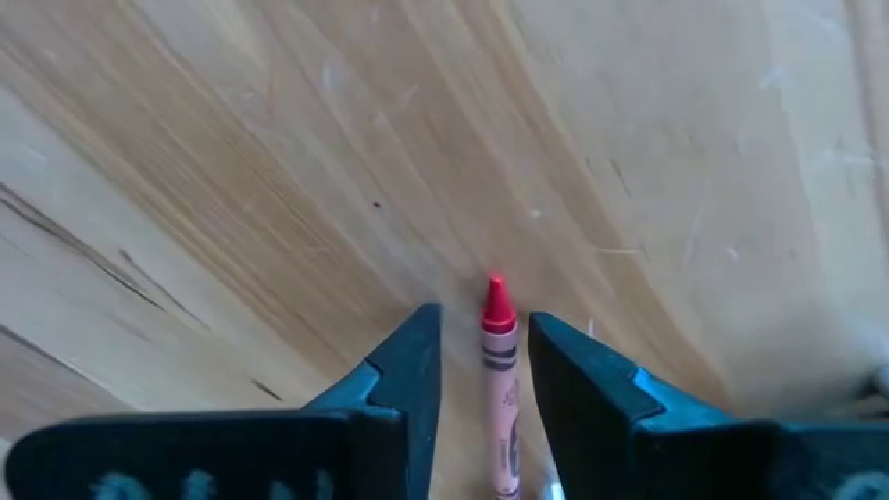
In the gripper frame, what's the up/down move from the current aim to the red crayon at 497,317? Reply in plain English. Roughly 4 millimetres up.
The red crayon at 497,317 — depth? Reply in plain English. Maybe 105 millimetres.
